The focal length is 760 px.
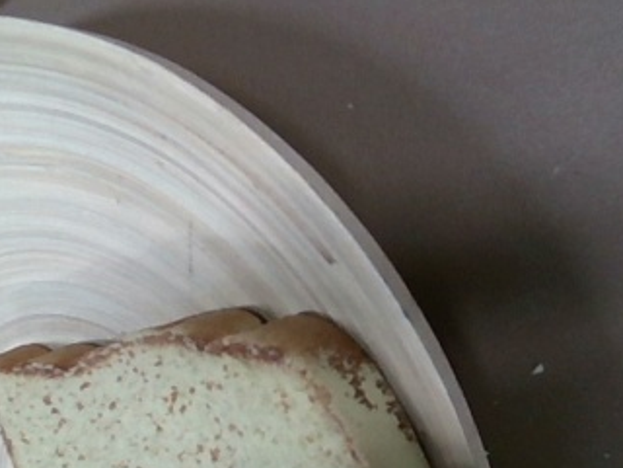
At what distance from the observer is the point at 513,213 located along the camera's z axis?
7.42 inches

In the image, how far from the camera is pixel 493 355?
0.640ft

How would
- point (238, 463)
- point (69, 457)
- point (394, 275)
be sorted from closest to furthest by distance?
point (394, 275), point (238, 463), point (69, 457)

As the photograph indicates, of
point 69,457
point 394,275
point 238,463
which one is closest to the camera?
point 394,275

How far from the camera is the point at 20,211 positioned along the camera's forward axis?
23.0 cm

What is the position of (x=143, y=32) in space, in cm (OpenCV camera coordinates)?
(-4.9, -5.9, 23.3)

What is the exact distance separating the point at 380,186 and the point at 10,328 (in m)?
0.13

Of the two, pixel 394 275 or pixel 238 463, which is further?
pixel 238 463

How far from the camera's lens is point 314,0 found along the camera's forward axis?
20.7 centimetres

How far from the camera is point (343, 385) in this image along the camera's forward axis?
0.545 ft

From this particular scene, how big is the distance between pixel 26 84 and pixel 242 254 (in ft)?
0.23

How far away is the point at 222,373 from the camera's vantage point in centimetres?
18.3

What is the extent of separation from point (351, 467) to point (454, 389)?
0.095 ft

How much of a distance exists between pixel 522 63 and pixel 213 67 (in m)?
0.09

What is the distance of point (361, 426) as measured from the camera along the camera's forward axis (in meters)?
0.16

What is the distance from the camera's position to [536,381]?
19.0 centimetres

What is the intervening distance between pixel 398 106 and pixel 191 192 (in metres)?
0.06

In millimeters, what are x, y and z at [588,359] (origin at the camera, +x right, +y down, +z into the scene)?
(70, 32, 184)

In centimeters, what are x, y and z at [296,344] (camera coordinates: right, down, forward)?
(-0.3, 2.5, 17.2)

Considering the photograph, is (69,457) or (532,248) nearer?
(532,248)

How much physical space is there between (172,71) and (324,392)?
7.9 cm

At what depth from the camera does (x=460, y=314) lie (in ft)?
0.65

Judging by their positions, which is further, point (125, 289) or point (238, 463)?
point (125, 289)
